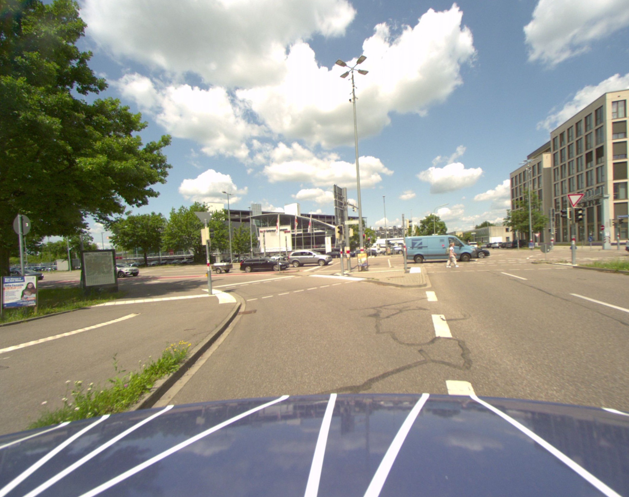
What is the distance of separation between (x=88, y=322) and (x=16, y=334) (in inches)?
53.1

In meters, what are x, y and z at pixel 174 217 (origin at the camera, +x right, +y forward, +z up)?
(-24.89, 51.52, 5.50)

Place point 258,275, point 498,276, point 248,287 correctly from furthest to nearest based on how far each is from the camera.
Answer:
point 258,275, point 248,287, point 498,276

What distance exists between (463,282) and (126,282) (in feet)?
94.3

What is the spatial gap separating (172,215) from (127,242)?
13015mm

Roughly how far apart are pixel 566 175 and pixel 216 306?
250 feet

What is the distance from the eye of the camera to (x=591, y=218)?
49.0 metres

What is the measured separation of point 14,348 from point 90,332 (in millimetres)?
1199

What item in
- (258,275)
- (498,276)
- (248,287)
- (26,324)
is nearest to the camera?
(26,324)

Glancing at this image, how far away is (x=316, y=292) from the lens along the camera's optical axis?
37.6 ft

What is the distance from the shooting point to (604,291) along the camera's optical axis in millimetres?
7443

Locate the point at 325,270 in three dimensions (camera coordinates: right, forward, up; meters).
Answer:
(1.06, 23.05, -1.93)

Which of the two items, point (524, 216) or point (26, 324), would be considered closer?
point (26, 324)

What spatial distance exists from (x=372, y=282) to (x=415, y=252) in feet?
38.6

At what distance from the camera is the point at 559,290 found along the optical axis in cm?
808

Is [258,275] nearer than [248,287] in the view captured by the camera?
No

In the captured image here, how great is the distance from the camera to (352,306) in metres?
7.96

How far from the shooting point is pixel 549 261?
19628 mm

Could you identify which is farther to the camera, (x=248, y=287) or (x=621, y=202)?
(x=621, y=202)

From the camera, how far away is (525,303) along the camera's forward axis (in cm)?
669

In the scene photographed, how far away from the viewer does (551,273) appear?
12.3 m

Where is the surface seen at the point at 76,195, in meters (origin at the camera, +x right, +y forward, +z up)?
(-9.47, 11.80, 2.10)

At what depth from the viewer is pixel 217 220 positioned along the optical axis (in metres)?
58.0
